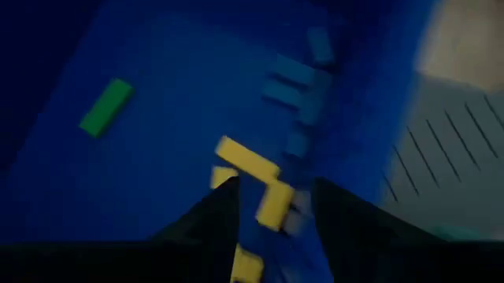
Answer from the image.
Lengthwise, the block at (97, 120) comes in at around 4 inches.
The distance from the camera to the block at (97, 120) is 14 inches.
